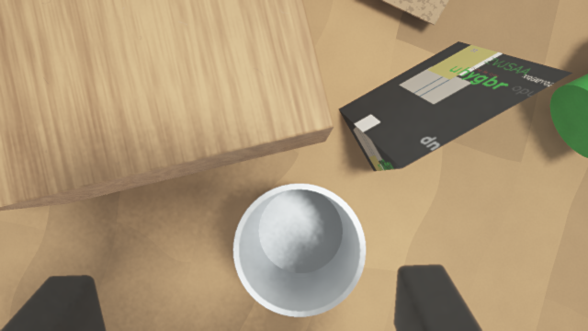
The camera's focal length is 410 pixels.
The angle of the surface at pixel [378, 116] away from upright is 31 degrees.
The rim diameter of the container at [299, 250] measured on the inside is 0.036 m.
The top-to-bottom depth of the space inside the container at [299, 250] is 0.044 m.
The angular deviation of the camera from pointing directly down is 2 degrees.
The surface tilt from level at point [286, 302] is 89 degrees.
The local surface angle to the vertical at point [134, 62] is 90 degrees.
